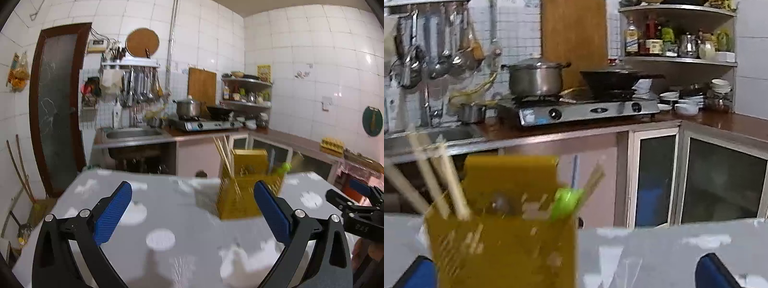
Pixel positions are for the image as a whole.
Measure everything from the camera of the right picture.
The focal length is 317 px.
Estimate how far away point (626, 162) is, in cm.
143.7
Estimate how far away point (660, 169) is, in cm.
153.6
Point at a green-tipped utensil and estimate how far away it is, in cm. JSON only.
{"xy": [567, 200], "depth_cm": 26.4}
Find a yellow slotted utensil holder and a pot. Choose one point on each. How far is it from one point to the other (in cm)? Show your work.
Yellow slotted utensil holder: at (507, 262), depth ≈ 29.5 cm
Pot: at (537, 78), depth ≈ 132.3 cm
Difference in the image plane ≈ 46.4 cm
Depth difference = 132.3 − 29.5 = 102.8 cm
Total distance = √(difference in the image plane² + depth difference²) = √(46.4² + 102.8²) = 112.8 cm
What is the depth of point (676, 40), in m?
1.817
